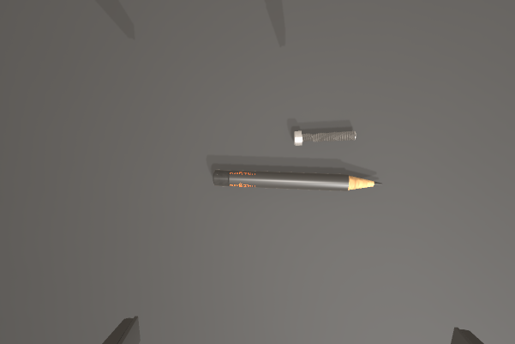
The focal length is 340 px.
how much to move the arm left or right and up or down so it lines up with the bolt located at <323, 136>
(in centimetres) 4.0 to the right / 3.7 up
What's the straight-line gap from fingertip to the marker located at <290, 180>, in centimetres? Number only. 20.3
You're trying to reach point <162, 58>. Move left or right? left
pointing at point <96, 123>: required horizontal and vertical move
(in centimetres) 16.7 to the left / 4.6 up
how much sideways and how much vertical for the gripper to target point <94, 160>
(in centimetres) 17.2 to the left / 1.2 up
